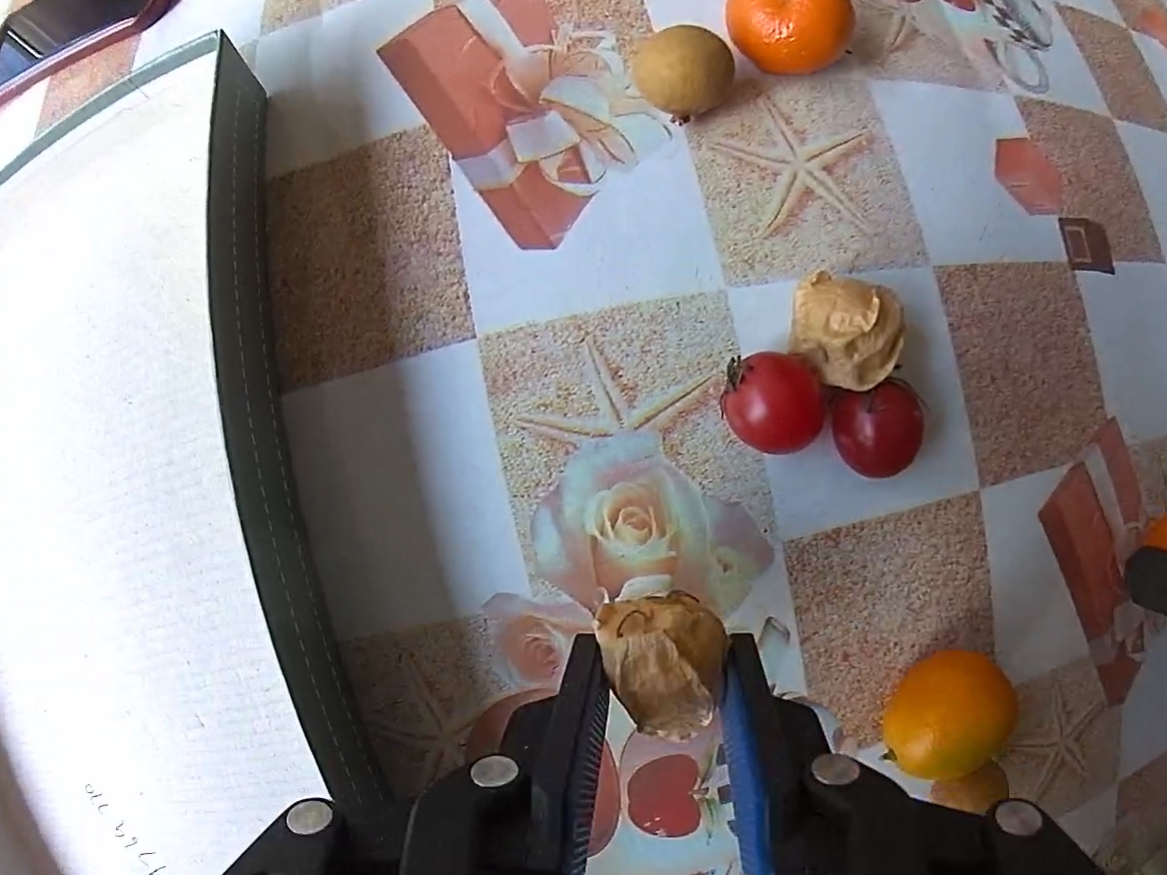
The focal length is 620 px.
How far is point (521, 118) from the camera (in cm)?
14.0
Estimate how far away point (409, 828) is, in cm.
6.5
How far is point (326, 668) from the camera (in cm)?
12.6
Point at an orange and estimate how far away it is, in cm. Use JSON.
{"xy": [951, 713], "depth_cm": 13.8}
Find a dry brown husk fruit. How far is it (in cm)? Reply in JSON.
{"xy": [661, 664], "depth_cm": 10.2}
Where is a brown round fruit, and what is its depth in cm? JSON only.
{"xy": [680, 72], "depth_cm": 12.5}
